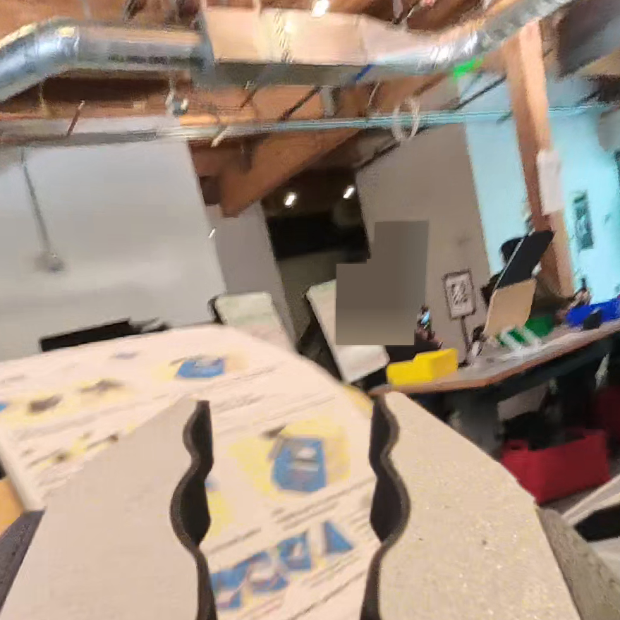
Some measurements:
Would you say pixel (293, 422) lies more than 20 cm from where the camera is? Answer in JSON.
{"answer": true}
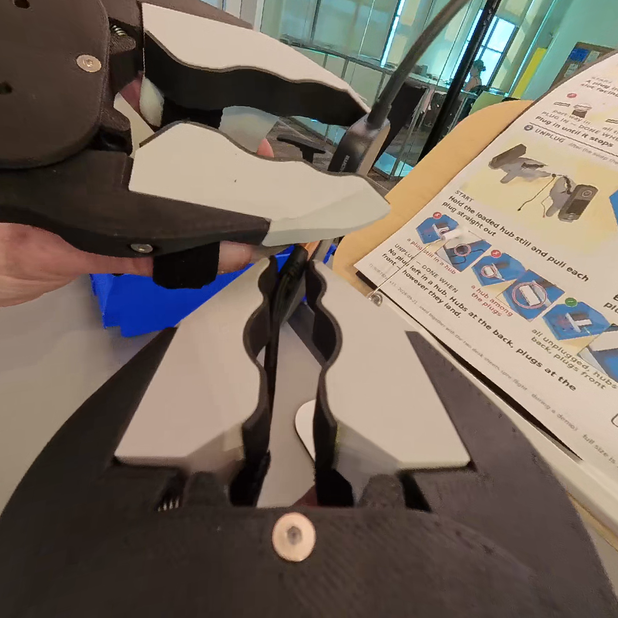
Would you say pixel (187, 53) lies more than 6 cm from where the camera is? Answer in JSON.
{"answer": true}
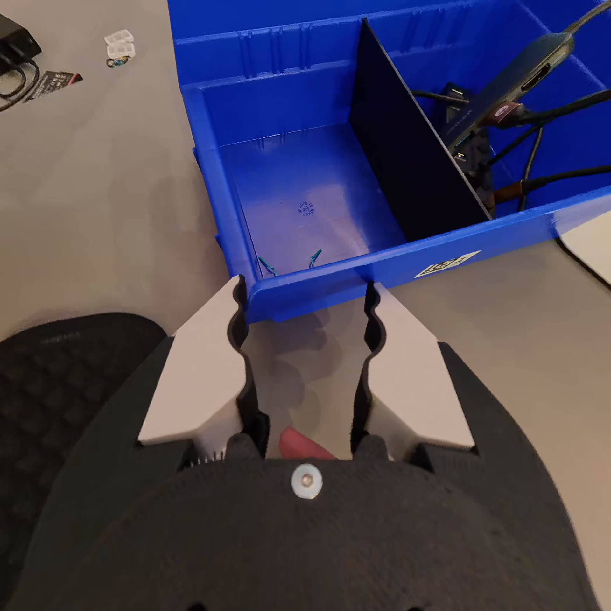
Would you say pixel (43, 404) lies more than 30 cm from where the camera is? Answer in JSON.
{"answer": false}
